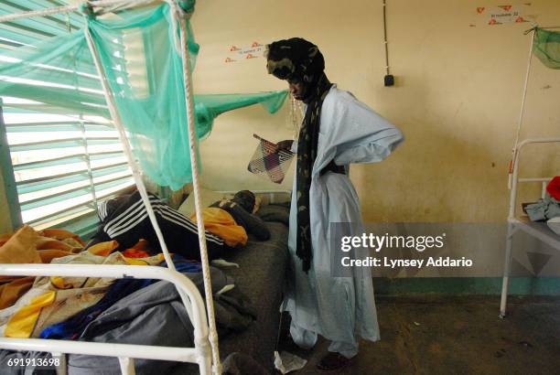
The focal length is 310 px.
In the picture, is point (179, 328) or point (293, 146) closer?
point (179, 328)

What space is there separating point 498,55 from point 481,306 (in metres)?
1.64

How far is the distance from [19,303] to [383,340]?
169cm

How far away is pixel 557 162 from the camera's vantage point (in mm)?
2016

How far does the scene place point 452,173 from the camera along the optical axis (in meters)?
2.10

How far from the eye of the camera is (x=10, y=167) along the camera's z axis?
1.16m

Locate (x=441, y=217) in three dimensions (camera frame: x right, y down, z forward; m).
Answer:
(1.14, 0.21, 2.16)

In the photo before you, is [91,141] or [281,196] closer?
[91,141]

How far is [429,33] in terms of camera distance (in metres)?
1.97

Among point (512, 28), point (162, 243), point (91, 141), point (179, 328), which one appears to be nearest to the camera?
point (162, 243)

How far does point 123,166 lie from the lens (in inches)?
73.5

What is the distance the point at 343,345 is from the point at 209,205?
43.9 inches

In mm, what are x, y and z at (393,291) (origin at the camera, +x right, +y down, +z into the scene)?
(816, 750, 2215)

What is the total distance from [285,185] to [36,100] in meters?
1.62

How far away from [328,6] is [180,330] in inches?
80.8

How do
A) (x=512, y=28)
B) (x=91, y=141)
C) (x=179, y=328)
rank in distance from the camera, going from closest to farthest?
(x=179, y=328) < (x=91, y=141) < (x=512, y=28)

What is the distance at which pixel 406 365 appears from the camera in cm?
157

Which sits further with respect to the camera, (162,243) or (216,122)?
(216,122)

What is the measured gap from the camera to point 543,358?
1.56 m

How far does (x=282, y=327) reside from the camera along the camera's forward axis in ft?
5.85

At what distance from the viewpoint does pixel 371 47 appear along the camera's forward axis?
6.61 ft

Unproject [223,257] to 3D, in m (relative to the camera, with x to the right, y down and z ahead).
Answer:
(-0.26, 0.32, 1.41)

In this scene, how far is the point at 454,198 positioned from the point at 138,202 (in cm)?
199
